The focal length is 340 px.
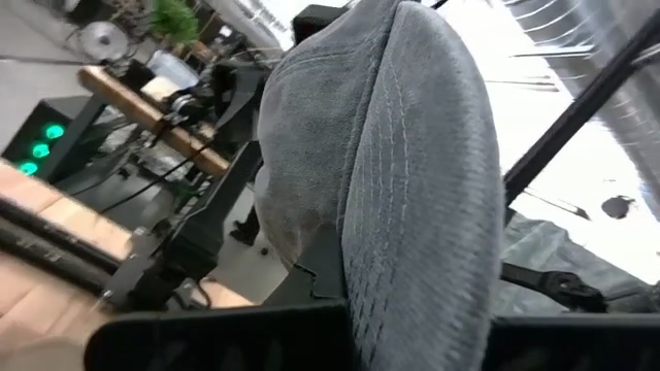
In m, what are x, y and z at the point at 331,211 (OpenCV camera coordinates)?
(0.000, 0.007, 0.105)

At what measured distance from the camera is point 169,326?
1.29 inches

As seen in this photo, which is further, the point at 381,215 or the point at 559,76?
the point at 559,76

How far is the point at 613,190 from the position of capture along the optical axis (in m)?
3.535

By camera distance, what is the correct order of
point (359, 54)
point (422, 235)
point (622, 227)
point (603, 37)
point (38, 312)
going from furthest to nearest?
point (622, 227)
point (603, 37)
point (38, 312)
point (359, 54)
point (422, 235)

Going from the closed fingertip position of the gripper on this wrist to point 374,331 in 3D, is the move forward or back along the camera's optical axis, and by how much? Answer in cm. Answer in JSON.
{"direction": "back", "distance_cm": 4.3}

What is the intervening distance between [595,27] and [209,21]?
4568 mm

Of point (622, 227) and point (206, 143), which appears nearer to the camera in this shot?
point (206, 143)

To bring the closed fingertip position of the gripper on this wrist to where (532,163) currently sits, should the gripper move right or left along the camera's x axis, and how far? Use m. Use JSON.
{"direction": "right", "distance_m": 0.330}

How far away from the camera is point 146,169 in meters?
2.366

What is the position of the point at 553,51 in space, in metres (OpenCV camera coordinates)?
(1.579, -0.984, 2.364)

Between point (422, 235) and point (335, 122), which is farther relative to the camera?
point (335, 122)

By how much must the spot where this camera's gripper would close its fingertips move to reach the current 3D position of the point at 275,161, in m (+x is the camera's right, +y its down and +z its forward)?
(-0.031, -0.029, 0.017)

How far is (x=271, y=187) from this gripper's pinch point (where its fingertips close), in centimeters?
4.4

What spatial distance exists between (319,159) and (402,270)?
0.186 ft

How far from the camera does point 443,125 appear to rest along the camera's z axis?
0.064m

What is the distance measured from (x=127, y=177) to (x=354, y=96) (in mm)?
2547

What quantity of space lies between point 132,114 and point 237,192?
3.535ft

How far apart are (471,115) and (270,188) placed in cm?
8.7

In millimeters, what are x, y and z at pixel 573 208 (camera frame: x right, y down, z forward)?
(2639, 220, 3616)

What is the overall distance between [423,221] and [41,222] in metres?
0.633

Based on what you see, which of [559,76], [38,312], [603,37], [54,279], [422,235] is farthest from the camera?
[559,76]

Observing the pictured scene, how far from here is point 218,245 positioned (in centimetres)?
51.1

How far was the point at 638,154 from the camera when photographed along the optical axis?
254.0 cm

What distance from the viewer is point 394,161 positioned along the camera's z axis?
0.246 ft

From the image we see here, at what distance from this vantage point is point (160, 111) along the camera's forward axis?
1453 millimetres

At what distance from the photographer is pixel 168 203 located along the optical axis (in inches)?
94.90
